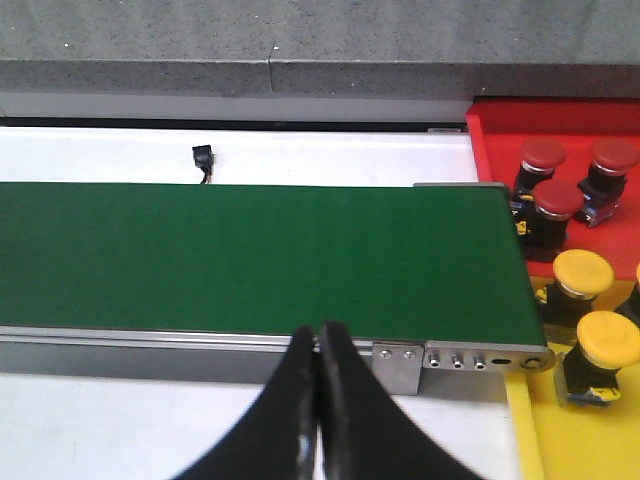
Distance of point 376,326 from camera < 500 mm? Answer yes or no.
yes

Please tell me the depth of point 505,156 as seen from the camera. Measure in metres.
0.54 m or so.

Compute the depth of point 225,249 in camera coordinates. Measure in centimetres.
38 cm, roughly.

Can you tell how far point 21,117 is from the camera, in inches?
I'd estimate 25 in.

